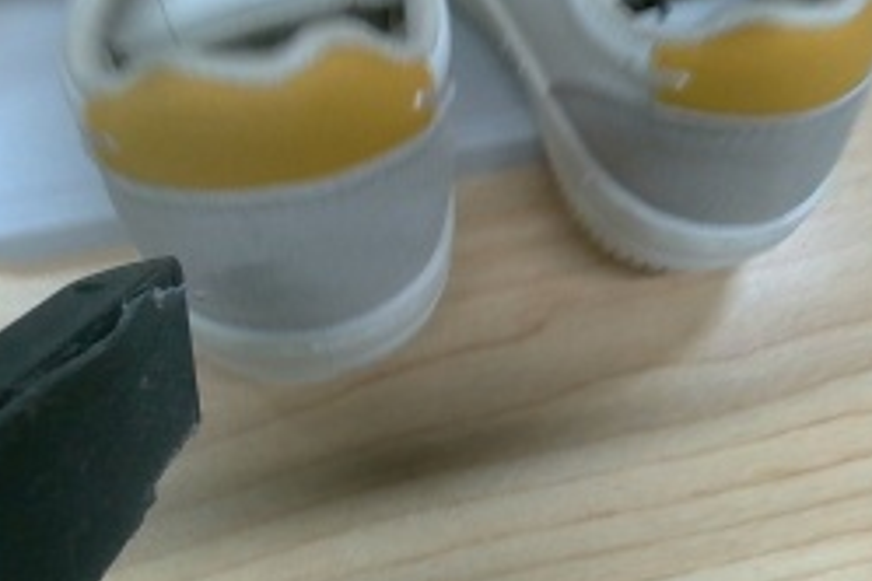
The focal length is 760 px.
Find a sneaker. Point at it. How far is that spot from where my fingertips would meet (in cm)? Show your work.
Where the fingertips would meet: at (552, 292), depth ~ 11.4 cm
Sneaker: at (323, 201), depth ~ 10.9 cm
Ahead = object depth - fingertip depth = 10.9 - 11.4 = -0.5 cm
Right of the fingertips ~ -3.3 cm
Down from the fingertips ~ -1.3 cm
Distance = sqrt(ahead**2 + right**2 + down**2) = sqrt((-0.5)**2 + (-3.3)**2 + (-1.3)**2) = 3.6 cm
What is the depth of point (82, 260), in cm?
17.1
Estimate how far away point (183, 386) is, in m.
0.086
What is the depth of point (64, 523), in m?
0.067
